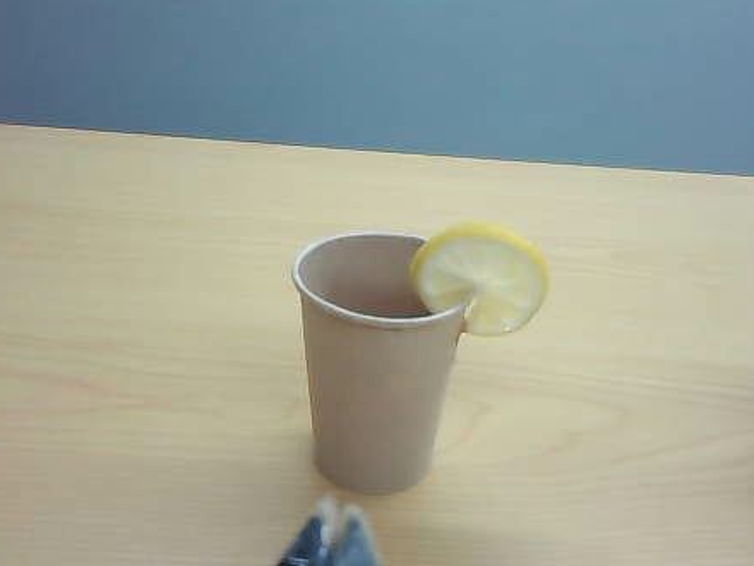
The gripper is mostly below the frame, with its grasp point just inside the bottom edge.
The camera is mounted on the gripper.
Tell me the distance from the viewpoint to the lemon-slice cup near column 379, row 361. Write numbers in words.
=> Two hundred ninety-three millimetres
